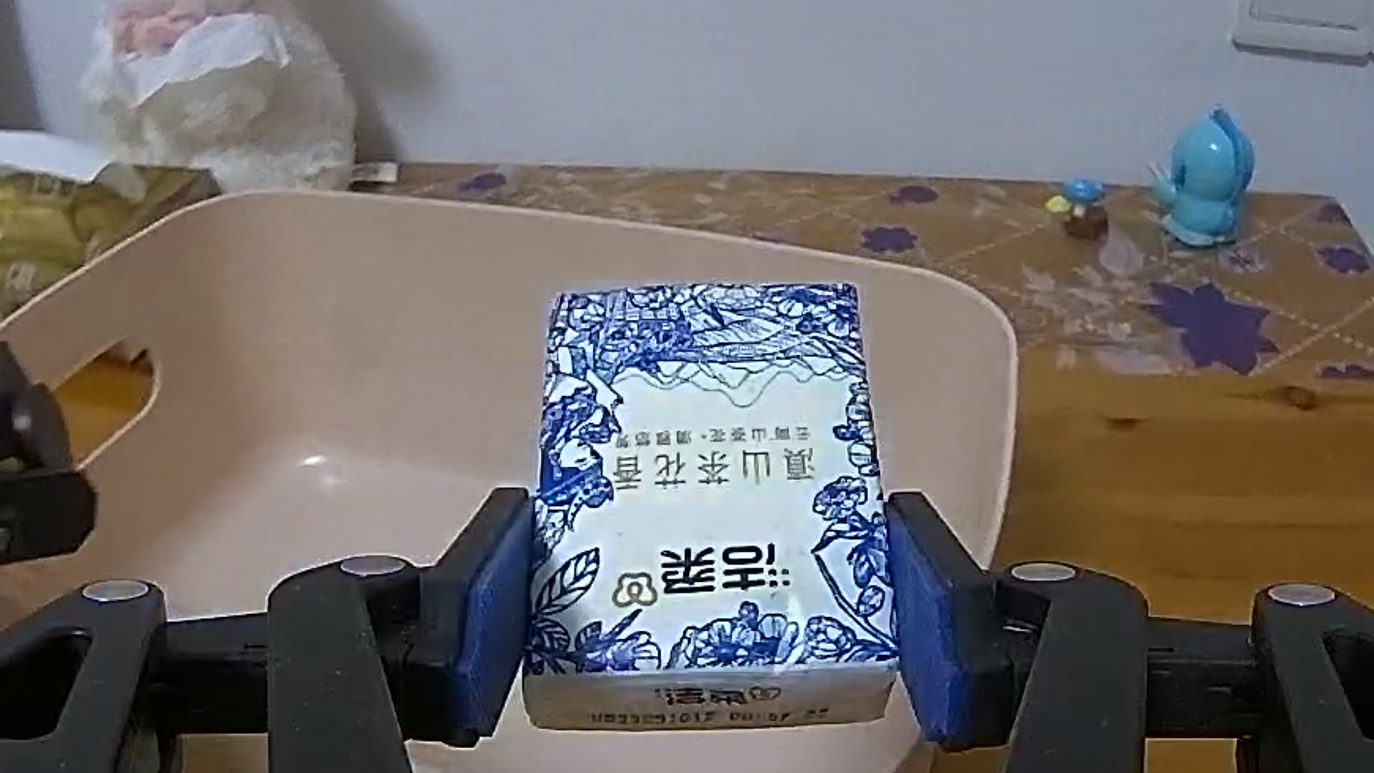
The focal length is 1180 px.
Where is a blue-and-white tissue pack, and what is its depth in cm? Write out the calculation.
Pixel: (712, 485)
Opposite edges: (535, 511), (882, 501)
Span in the image = √((882 - 535)² + (511 - 501)²) = 347 px
True span ≈ 4.1 cm
Distance from the camera = focal length × true span / span in the image = 1180 × 4.1 / 347 = 13.9 cm
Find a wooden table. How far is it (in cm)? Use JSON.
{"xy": [1224, 453], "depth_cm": 44.1}
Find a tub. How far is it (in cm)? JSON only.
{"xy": [278, 374], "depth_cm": 43.6}
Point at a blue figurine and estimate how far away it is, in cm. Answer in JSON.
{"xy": [1209, 177], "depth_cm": 57.2}
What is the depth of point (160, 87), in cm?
56.4
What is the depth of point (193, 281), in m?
0.40
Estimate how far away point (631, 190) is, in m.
0.68
